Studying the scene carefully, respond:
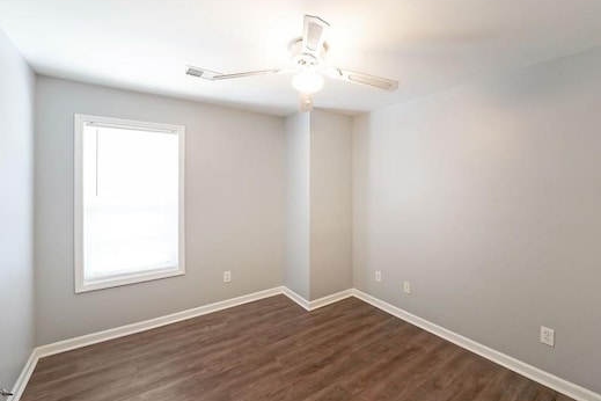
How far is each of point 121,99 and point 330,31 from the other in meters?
2.22

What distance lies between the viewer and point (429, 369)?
2.20 m

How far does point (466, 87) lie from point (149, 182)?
3.26 m

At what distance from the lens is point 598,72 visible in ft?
5.59

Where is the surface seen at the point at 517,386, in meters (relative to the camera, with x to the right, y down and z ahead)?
(1.60, 1.37, 1.97)

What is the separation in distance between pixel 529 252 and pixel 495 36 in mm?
1608

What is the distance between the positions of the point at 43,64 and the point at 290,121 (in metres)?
2.32

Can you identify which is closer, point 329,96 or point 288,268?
point 329,96

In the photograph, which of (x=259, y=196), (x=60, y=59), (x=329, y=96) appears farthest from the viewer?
(x=259, y=196)

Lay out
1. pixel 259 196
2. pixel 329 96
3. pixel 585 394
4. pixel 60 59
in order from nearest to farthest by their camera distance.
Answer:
pixel 585 394
pixel 60 59
pixel 329 96
pixel 259 196

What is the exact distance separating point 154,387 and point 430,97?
11.4 ft

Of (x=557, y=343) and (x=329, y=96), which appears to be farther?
(x=329, y=96)

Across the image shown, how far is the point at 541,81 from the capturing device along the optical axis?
6.39 feet

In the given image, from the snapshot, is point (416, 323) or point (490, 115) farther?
point (416, 323)

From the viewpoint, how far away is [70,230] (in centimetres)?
259

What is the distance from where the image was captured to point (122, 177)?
2813mm

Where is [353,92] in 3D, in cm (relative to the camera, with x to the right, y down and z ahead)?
(54, -109, 267)

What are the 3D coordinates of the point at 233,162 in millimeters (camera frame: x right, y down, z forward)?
(-811, -471, 3392)

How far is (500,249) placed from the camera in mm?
2231

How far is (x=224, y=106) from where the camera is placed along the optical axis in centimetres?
322

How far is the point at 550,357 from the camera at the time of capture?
6.43 ft

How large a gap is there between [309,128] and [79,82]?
223 cm

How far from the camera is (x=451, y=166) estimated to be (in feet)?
8.39
